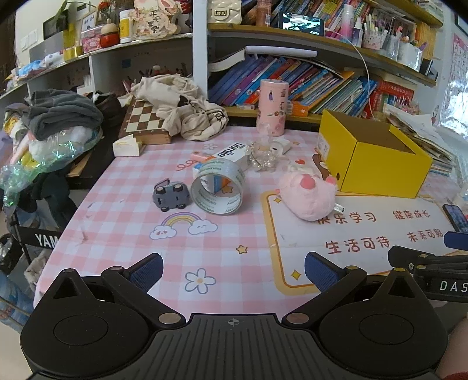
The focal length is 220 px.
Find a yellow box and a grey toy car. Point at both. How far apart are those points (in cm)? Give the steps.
Yellow box: pixel (369, 157), depth ≈ 36.4 cm
Grey toy car: pixel (171, 195), depth ≈ 34.9 cm
Gap across the image ≈ 37.5 cm
Depth gap = 36.4 - 34.9 = 1.5 cm
Distance = sqrt(gap across the image^2 + depth gap^2) = sqrt(37.5^2 + 1.5^2) = 37.5 cm
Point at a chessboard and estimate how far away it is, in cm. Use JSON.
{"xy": [142, 123], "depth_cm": 53.2}
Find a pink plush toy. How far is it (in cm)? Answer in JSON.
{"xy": [309, 195], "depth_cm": 30.6}
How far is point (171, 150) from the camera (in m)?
0.532
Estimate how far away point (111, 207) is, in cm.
36.2
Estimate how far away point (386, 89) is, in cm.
63.7
